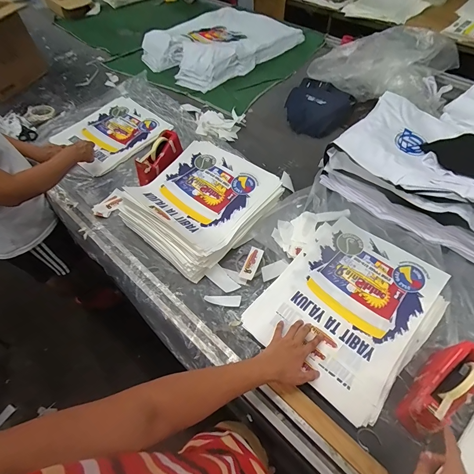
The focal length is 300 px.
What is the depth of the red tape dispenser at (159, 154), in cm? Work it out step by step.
Opposite edges: (137, 177), (178, 136)
Real size ≈ 19.9 cm
Apparent size = √((178 − 137)² + (177 − 136)²) = 58 px
Distance = focal length × real size / apparent size = 300 × 19.9 / 58 = 102.9 cm
